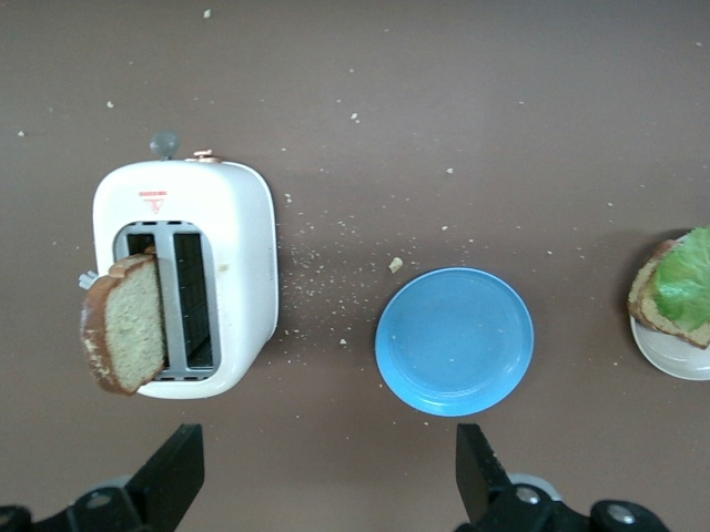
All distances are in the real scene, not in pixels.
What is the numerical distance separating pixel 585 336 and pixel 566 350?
1.20 inches

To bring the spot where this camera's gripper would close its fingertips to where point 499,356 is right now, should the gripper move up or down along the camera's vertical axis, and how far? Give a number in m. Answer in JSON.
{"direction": "down", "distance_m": 0.049}

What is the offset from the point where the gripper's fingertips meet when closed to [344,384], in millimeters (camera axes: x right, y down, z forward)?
(-9, 90, 412)

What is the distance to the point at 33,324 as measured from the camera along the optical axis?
22.08 inches

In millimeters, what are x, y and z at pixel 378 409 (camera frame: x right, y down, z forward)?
(27, 189, 584)

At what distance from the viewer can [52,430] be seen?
0.594 meters

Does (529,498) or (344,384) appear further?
(344,384)

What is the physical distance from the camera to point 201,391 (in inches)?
15.87

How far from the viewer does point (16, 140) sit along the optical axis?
51.3 cm

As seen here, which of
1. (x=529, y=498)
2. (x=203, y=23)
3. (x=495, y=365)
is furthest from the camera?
(x=495, y=365)

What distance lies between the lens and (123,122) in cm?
50.8

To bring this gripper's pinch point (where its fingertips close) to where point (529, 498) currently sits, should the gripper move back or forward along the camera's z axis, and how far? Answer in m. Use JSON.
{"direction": "back", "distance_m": 0.063}

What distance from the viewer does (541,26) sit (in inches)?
19.07

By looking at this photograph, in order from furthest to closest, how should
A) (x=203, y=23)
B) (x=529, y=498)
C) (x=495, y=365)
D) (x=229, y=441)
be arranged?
(x=229, y=441) → (x=495, y=365) → (x=203, y=23) → (x=529, y=498)

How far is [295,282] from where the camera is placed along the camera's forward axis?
1.796 feet

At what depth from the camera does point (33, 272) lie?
54.6 centimetres

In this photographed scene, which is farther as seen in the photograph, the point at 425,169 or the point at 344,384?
the point at 344,384

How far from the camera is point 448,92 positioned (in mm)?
499

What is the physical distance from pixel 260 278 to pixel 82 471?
0.435m

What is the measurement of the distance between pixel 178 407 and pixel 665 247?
2.129ft

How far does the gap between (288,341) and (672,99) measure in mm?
549

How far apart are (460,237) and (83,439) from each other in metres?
0.586

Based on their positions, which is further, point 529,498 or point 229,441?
point 229,441

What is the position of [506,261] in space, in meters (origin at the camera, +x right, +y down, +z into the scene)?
(0.186, -0.012, 0.540)

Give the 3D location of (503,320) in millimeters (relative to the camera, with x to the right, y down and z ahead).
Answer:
(183, 63, 544)

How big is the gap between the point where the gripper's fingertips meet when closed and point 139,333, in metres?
0.266

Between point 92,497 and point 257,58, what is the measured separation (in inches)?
19.50
